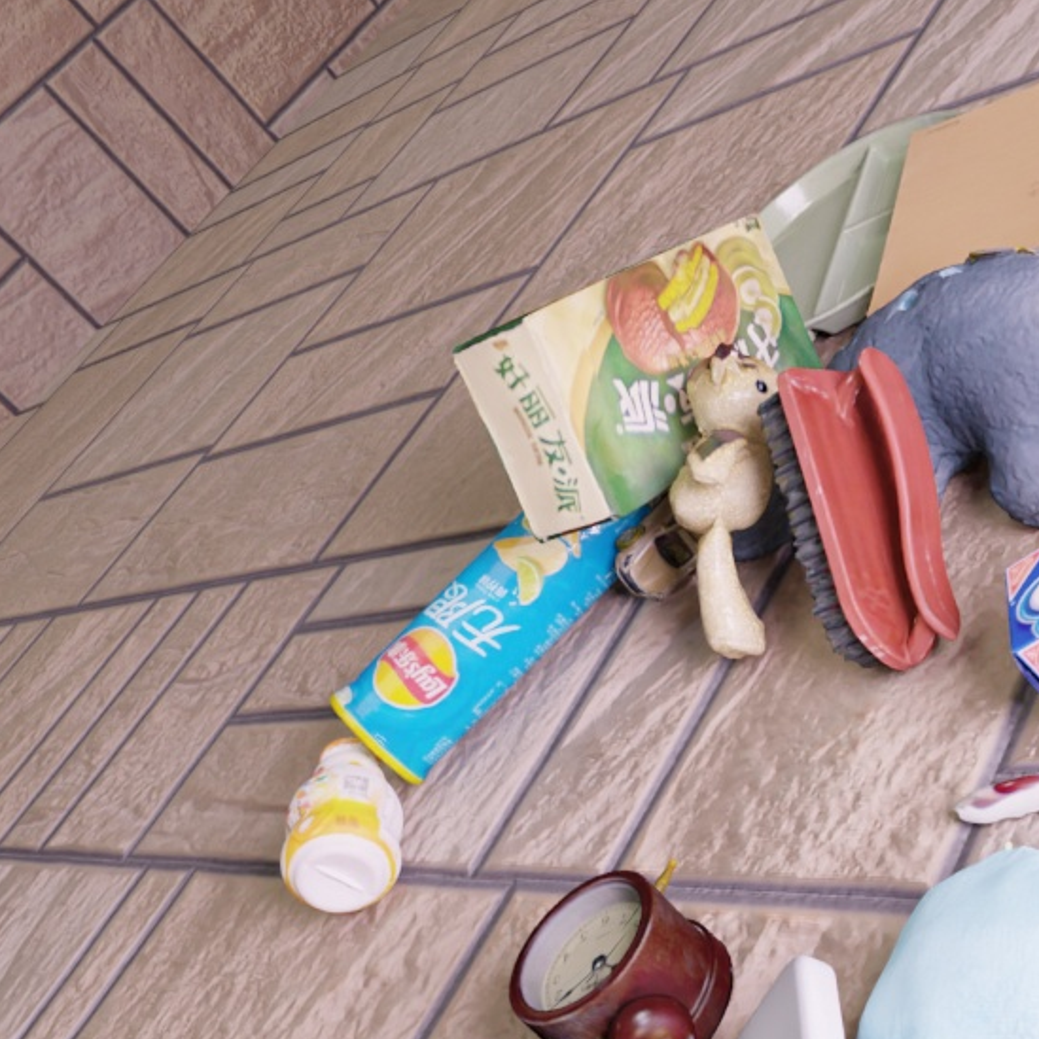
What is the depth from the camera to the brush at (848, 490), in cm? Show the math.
Opposite edges: (826, 368), (905, 671)
Physical span across the view ~ 14.4 cm
Apparent span = sqrt((905 - 826)**2 + (671 - 368)**2) = 313 px
Focal length ~ 1740 px
Distance = focal length * physical span / apparent span = 1740 * 14.4 / 313 = 80.1 cm
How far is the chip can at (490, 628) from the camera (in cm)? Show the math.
Opposite edges: (384, 765), (644, 507)
Physical span across the view ~ 21.1 cm
Apparent span = sqrt((644 - 384)**2 + (765 - 507)**2) = 366 px
Distance = focal length * physical span / apparent span = 1740 * 21.1 / 366 = 100.3 cm
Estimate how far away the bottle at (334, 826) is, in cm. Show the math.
Opposite edges: (340, 739), (340, 914)
Physical span across the view ~ 9.6 cm
Apparent span = 914 - 739 = 175 px
Distance = focal length * physical span / apparent span = 1740 * 9.6 / 175 = 95.5 cm
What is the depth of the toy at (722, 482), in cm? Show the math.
Opposite edges: (726, 344), (714, 652)
Physical span across the view ~ 15.6 cm
Apparent span = sqrt((726 - 714)**2 + (652 - 344)**2) = 308 px
Distance = focal length * physical span / apparent span = 1740 * 15.6 / 308 = 88.1 cm
